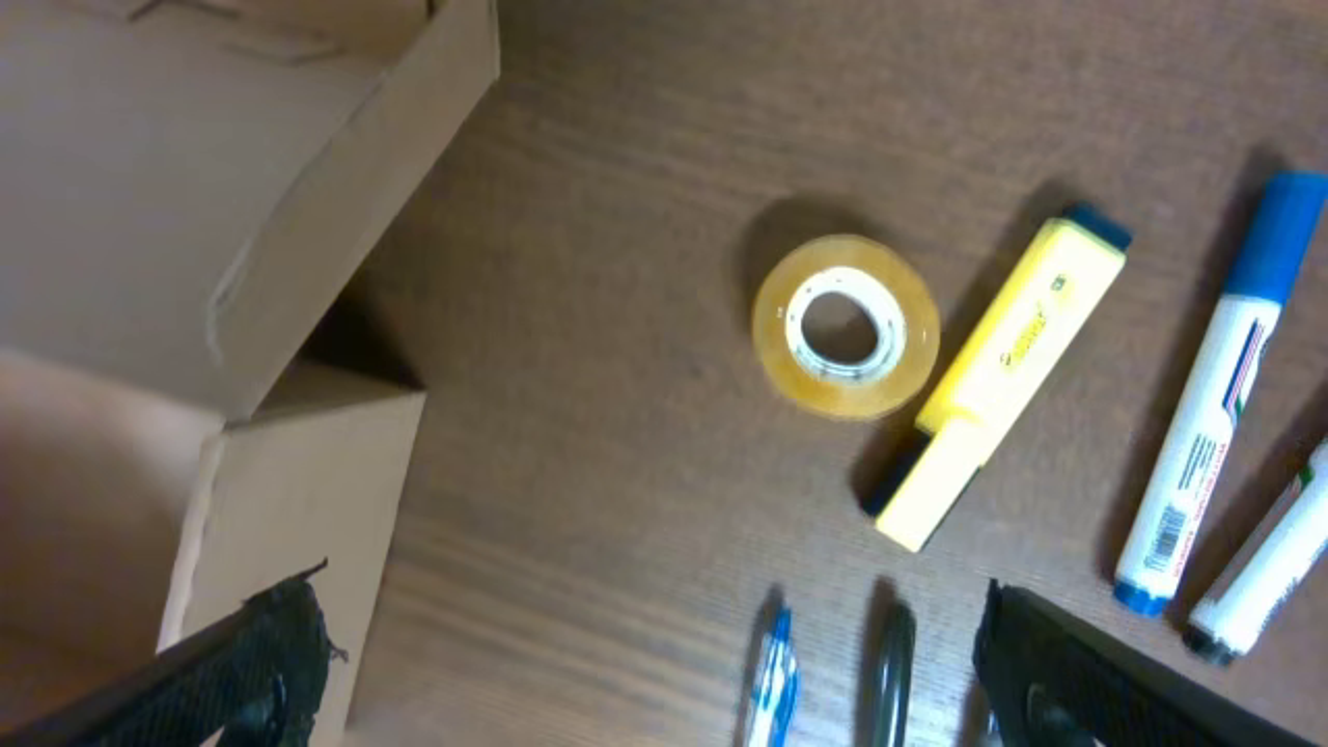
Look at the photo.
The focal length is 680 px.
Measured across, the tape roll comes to 54 millimetres.
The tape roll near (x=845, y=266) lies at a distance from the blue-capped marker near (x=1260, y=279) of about 123 millimetres.
